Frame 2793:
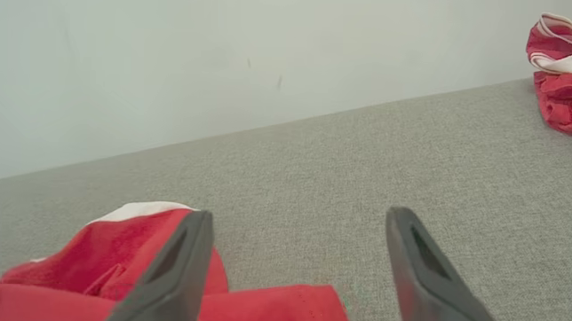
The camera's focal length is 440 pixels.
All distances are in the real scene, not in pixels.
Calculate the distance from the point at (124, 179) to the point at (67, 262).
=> Close to 135mm.
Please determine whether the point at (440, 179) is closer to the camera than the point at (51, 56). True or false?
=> True
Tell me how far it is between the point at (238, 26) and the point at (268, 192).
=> Looks like 346mm.
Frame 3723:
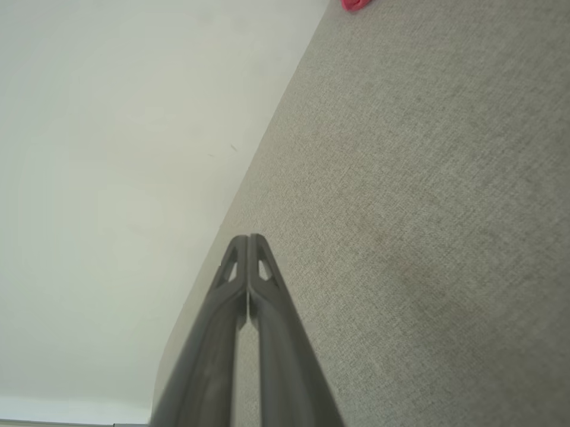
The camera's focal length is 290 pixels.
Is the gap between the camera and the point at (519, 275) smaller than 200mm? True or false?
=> True
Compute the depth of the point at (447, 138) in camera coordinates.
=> 164mm.
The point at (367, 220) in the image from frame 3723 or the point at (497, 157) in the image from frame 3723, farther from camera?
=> Probably the point at (367, 220) in the image from frame 3723.
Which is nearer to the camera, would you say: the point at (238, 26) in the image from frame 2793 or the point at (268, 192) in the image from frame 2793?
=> The point at (268, 192) in the image from frame 2793, it seems.
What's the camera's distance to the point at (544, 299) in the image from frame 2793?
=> It's roughly 179mm from the lens.
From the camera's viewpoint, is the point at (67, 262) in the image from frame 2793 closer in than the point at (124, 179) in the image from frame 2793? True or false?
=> True
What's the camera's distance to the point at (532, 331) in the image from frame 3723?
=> Approximately 105mm.
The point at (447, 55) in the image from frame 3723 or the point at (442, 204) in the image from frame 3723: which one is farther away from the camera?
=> That's the point at (447, 55) in the image from frame 3723.
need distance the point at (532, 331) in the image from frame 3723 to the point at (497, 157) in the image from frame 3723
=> 75mm
